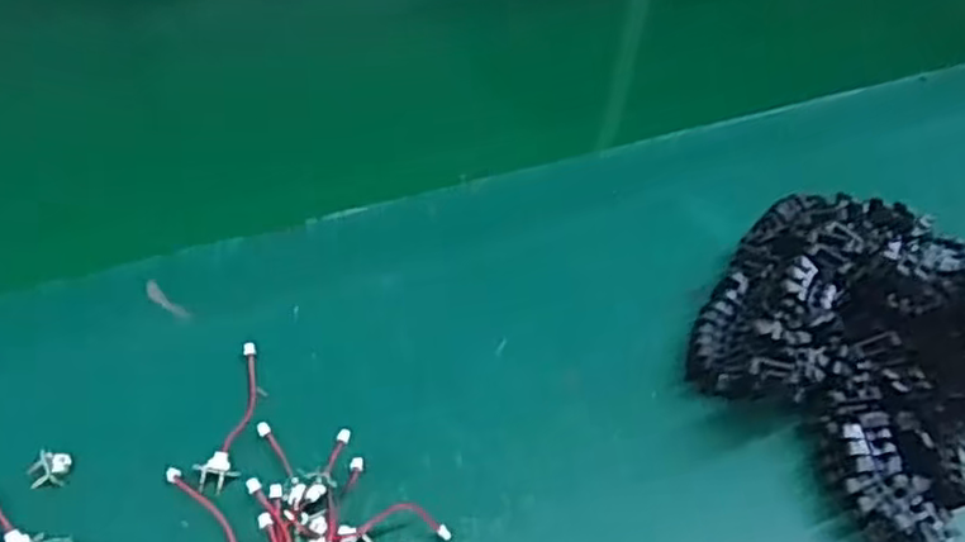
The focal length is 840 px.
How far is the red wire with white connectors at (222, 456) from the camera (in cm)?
33.5
